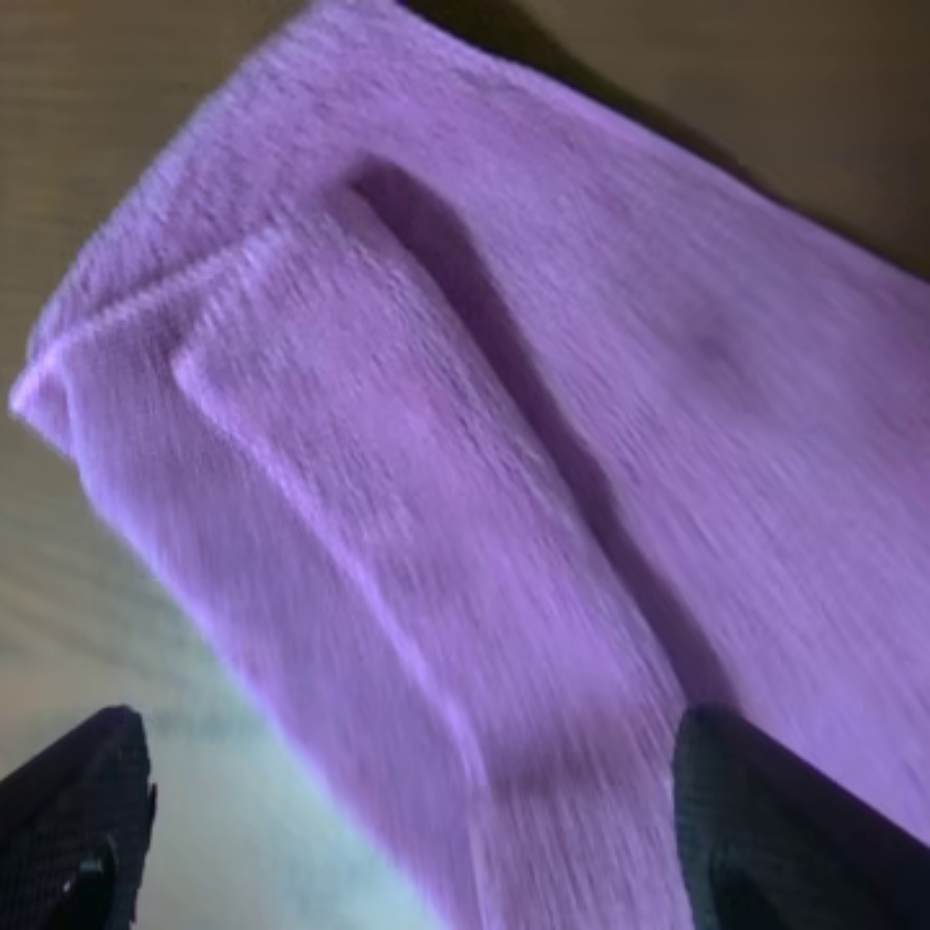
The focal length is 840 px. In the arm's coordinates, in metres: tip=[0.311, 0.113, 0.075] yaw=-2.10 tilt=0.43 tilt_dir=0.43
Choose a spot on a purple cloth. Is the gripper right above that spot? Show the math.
Purple cloth: pixel (554, 455)
Where the gripper would land: (543, 561)
Offset right in the image: about 0.000 m
Offset up in the image: about 0.021 m
Image right, in the arm's axes = (cos(yaw), sin(yaw)) = (cos(-2.10), sin(-2.10)) = (-0.505, -0.863)
Image up, in the arm's axes = (-sin(yaw), cos(yaw)) = (0.863, -0.505)
Move = offset right * image right + offset up * image up = 0.000 * (-0.505, -0.863) + 0.021 * (0.863, -0.505) = (0.018, -0.011) m
Goal = tip + move = (0.311, 0.113) + (0.018, -0.011) = (0.329, 0.102) m
Length of the move = sqrt(0.018^2 + (-0.011)^2) = 0.021 m
Lined up (within 0.02 m)? 0.021 >= 0.02, so no
